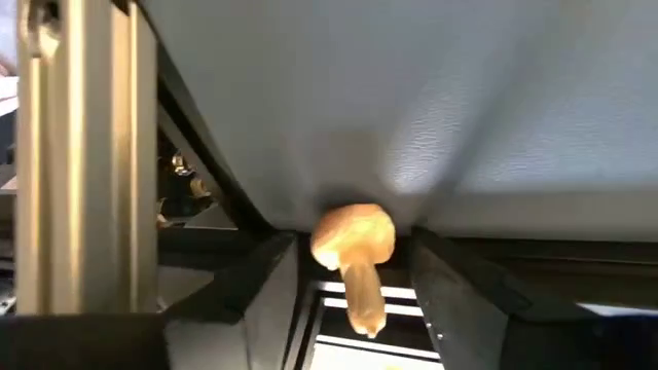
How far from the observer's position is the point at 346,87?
0.288 ft

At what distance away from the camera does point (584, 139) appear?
0.266 ft

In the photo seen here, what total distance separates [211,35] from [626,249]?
131 mm

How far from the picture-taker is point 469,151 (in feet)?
0.303

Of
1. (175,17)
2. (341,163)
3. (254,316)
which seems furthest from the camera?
(341,163)

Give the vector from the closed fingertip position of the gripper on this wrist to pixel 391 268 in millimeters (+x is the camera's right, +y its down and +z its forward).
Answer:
(11, 10, 6)

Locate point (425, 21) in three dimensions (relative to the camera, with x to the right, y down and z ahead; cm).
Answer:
(2.0, -3.5, 7.1)

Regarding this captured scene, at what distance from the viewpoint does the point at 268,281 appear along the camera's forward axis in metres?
0.072

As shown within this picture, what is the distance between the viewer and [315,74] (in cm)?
8.7

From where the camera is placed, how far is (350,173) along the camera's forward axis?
0.110m

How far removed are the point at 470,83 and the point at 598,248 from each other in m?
0.068

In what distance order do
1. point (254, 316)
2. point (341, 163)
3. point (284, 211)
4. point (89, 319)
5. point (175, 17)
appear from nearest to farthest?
point (89, 319)
point (254, 316)
point (175, 17)
point (341, 163)
point (284, 211)

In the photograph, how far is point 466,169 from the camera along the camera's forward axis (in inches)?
3.80

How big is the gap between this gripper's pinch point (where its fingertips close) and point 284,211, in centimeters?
3.9

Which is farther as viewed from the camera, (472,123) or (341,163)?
(341,163)

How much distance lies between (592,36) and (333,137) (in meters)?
0.063

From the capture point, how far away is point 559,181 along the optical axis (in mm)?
91

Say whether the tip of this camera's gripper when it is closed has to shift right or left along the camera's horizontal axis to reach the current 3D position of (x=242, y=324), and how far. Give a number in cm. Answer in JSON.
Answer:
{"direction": "left", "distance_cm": 2.5}

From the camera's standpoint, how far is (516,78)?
7.5 centimetres

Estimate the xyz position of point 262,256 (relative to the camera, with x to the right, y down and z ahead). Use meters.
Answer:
(-0.016, 0.017, 0.082)

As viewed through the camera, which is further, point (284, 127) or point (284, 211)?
point (284, 211)

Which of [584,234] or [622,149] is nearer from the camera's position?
[622,149]

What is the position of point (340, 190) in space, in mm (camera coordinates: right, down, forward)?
(4, 2, 118)

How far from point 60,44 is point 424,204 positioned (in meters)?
0.103

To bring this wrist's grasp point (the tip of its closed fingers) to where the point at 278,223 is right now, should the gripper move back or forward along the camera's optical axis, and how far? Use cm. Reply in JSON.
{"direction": "forward", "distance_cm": 3.3}

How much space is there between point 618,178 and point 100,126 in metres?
0.124

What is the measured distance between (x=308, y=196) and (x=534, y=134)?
74 millimetres
